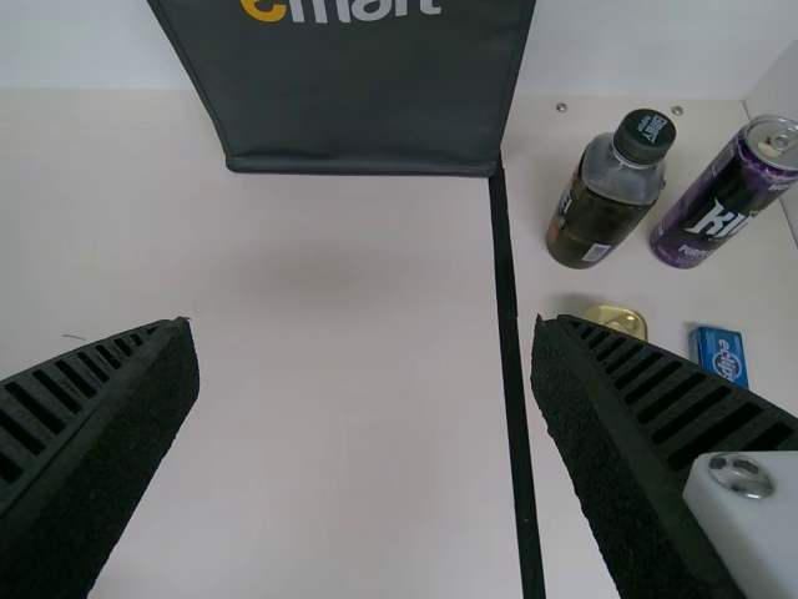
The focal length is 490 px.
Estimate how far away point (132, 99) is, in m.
0.589
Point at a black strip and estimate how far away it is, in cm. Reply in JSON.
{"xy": [514, 376], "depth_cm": 45.1}
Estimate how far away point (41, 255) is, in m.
0.497
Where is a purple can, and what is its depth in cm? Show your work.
Position in the image: (726, 199)
Opposite edges: (707, 167), (751, 218)
Size in the image = sqrt((751 - 707)^2 + (218 - 167)^2) = 67 px
Actual size: about 5.5 cm
Depth = focal length * actual size / size in the image = 490 * 5.5 / 67 = 40.2 cm
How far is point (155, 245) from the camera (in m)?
0.504
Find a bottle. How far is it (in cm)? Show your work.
Position in the image: (607, 190)
Opposite edges: (576, 171), (650, 208)
Size in the image = sqrt((650 - 576)^2 + (208 - 171)^2) = 83 px
Actual size: about 6.6 cm
Depth = focal length * actual size / size in the image = 490 * 6.6 / 83 = 39.0 cm
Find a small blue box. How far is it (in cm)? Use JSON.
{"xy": [720, 356], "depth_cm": 43.0}
